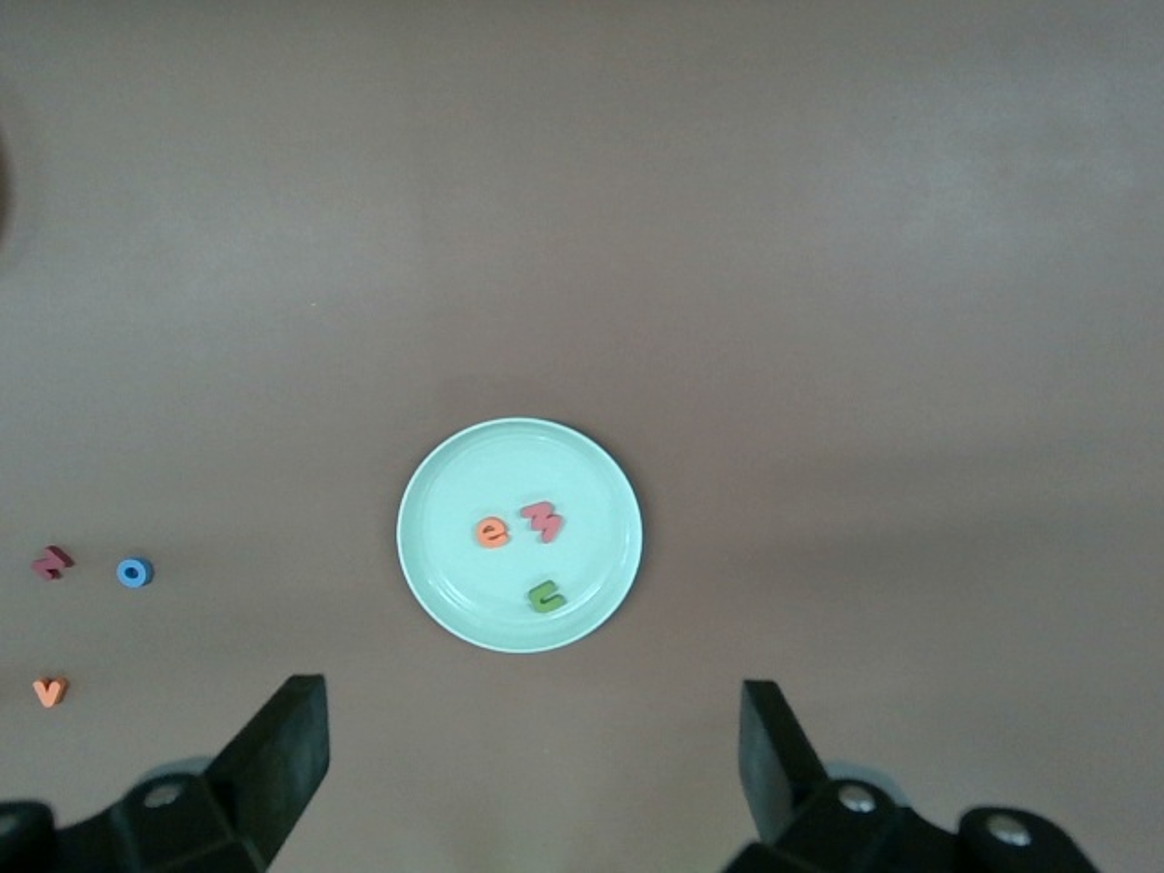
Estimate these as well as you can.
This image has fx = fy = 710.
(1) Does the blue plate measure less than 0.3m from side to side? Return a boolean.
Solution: true
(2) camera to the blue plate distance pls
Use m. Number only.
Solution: 0.601
